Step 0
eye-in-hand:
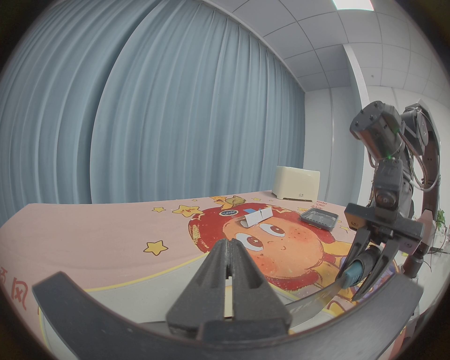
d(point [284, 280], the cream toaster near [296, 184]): 0.505 m
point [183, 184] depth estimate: 0.898 m
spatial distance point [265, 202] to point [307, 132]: 2.620 m
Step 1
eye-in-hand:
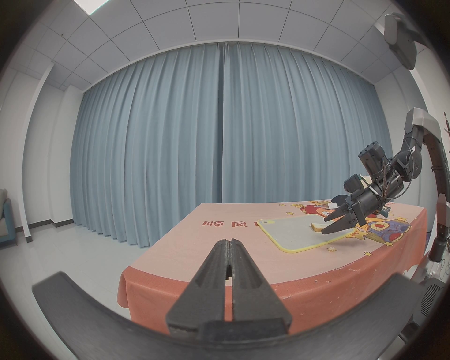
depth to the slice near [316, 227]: 0.271 m
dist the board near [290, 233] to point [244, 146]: 0.996 m
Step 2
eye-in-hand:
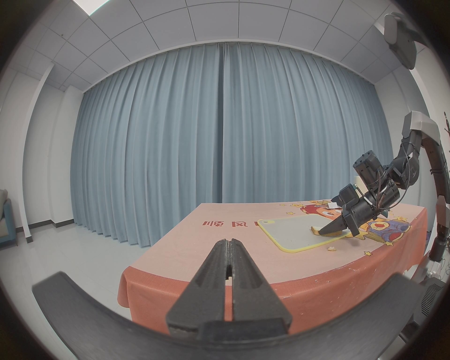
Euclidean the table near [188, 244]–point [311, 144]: 1.461 m
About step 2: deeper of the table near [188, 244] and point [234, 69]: point [234, 69]
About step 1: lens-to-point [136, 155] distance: 1.256 m
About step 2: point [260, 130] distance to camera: 1.172 m
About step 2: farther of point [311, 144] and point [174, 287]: point [311, 144]
